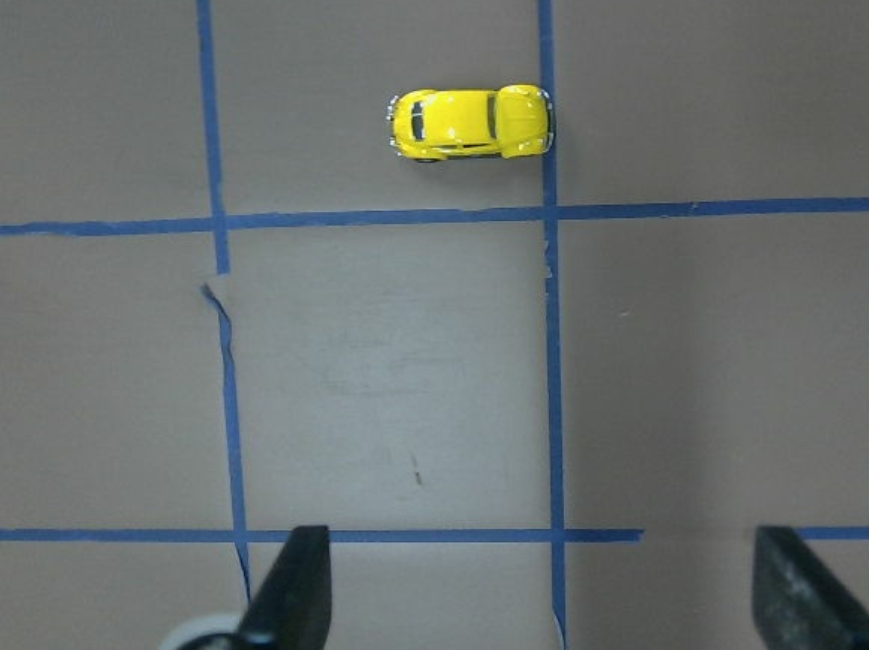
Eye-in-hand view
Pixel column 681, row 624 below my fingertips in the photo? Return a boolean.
True.
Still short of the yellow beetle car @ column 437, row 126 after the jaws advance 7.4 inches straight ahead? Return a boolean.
True
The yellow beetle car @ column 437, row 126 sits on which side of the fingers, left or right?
Left.
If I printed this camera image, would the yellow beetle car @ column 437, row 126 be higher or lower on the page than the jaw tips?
Higher.
